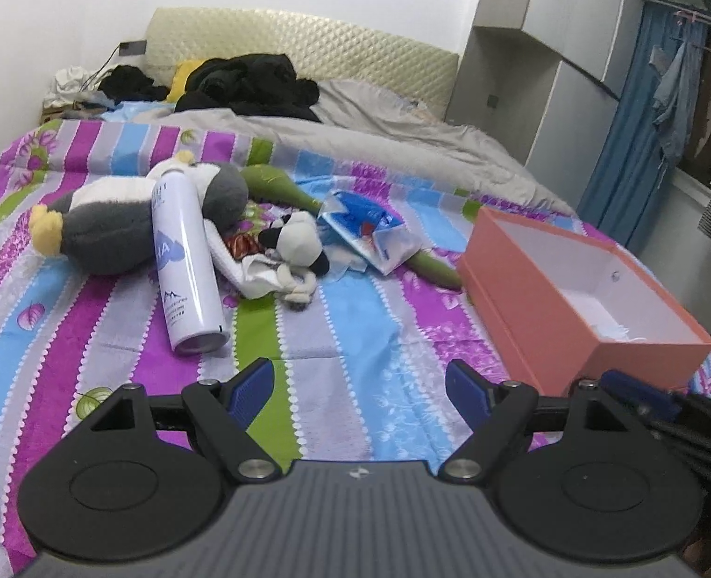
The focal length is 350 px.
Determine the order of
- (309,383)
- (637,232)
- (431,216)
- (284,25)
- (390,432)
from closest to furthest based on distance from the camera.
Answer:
1. (390,432)
2. (309,383)
3. (431,216)
4. (284,25)
5. (637,232)

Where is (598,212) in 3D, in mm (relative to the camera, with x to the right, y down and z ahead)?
(1829, -571, 2132)

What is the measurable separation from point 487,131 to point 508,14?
90.7 centimetres

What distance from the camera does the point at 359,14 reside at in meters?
1.587

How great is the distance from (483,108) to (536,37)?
0.731 meters

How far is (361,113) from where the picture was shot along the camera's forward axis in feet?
3.476

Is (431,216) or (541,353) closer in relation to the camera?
(541,353)

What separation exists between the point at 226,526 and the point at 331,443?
0.244 meters

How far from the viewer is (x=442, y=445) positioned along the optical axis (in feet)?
0.924

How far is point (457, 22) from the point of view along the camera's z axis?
1.709 meters

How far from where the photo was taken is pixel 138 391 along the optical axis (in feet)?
0.268

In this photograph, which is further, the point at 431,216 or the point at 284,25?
the point at 284,25

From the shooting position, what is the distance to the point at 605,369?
0.270 meters

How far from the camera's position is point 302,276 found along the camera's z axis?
1.468 ft

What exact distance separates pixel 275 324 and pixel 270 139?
47.8 cm

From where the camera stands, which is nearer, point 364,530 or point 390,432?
point 364,530

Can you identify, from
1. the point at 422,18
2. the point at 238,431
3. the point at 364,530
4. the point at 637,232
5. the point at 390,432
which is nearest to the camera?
the point at 364,530

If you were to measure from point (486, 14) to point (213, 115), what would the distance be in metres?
1.911

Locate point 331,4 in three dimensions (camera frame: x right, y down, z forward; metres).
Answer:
(-0.143, -1.626, 1.519)

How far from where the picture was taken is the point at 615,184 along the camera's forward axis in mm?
1969

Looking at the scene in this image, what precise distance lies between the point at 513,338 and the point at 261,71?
1.038 m

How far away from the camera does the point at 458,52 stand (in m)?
1.833

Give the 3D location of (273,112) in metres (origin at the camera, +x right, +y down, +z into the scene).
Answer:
(-0.244, -0.518, 0.923)
